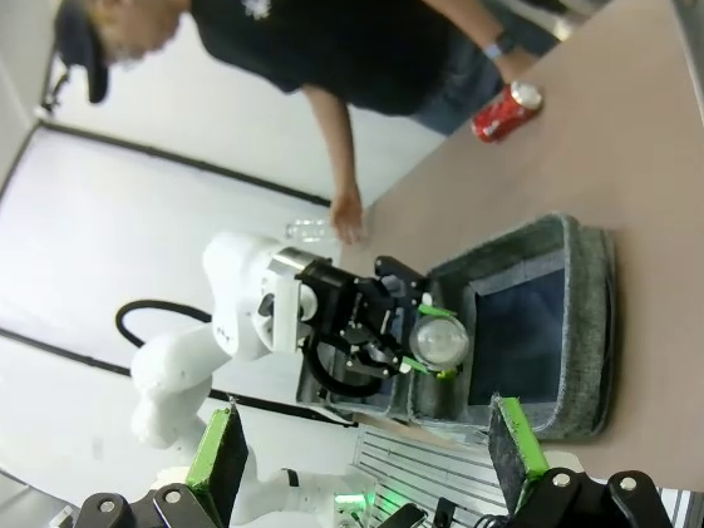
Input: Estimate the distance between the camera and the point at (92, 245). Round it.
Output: From the viewpoint of this photo, the point at (92, 245) is 156cm away.
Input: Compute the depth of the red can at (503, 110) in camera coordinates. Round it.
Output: The red can at (503, 110) is at a depth of 65cm.
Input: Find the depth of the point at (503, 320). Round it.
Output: The range from the camera to the point at (503, 320) is 58cm.
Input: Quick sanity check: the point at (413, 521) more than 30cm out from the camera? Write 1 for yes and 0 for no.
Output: 1
